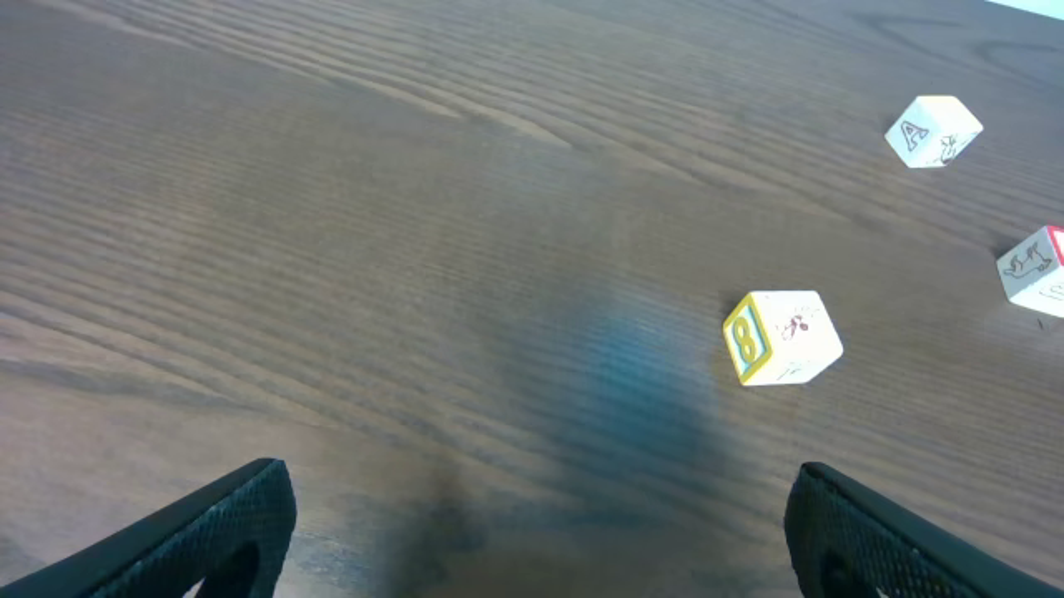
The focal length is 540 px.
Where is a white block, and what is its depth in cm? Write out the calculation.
Position in the image: (1033, 264)
Edges: (1030, 236), (1030, 308)
Apparent span = 308 - 236 = 72 px
Actual span ≈ 3.6 cm
Distance = focal length · actual span / apparent span = 540 · 3.6 / 72 = 27.0 cm
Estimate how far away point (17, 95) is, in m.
0.260
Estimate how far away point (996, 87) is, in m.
0.401
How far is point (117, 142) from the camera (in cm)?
25.3
